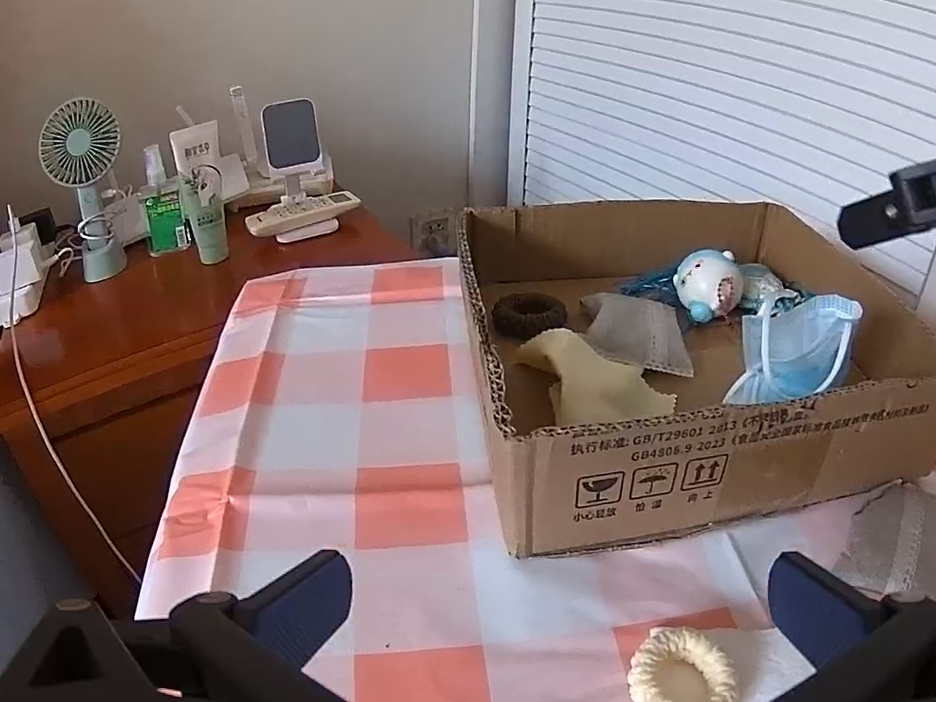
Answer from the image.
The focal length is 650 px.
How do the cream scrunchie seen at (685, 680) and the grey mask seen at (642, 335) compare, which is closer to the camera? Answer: The cream scrunchie
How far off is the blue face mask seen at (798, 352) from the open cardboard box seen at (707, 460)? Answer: 3.1 inches
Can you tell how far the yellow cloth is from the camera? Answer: 12.7 inches
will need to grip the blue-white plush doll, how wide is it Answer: 1.8 inches
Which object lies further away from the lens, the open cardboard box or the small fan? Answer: The small fan
